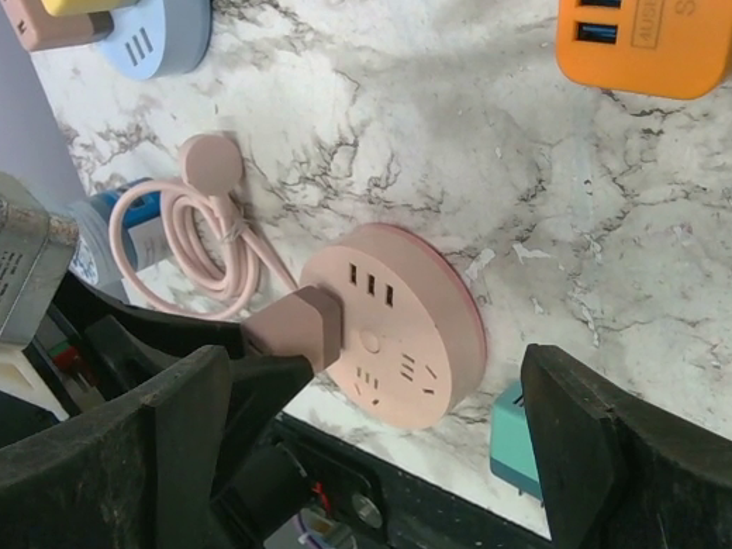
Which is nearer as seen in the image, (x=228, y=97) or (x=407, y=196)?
(x=407, y=196)

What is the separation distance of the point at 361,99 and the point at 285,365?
0.425ft

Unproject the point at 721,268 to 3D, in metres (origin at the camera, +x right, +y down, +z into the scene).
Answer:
(0.122, -0.002, 0.201)

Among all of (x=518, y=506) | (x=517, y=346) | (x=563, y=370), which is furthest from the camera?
(x=518, y=506)

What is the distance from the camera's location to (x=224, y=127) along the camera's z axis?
0.381 m

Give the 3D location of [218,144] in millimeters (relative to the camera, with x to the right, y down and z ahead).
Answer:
(-87, -78, 371)

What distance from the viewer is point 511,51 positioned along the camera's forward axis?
22.4cm

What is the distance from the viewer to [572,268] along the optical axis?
0.245m

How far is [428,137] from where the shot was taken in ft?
0.883

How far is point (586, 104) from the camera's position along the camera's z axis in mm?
211

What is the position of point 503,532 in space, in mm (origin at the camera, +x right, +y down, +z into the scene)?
(82, 155, 357)

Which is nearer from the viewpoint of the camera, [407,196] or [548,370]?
[548,370]

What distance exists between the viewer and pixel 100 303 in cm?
24.4

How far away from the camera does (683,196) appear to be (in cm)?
20.0

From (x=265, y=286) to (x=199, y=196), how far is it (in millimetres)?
75

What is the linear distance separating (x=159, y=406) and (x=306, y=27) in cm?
23.5

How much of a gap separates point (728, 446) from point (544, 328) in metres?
0.190

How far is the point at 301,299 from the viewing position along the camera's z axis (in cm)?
31.4

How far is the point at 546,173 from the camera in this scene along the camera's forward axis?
235 millimetres

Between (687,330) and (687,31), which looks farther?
(687,330)

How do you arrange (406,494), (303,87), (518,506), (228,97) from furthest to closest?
(406,494), (228,97), (518,506), (303,87)

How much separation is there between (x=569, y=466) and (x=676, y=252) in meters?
0.131

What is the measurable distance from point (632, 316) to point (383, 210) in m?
0.132
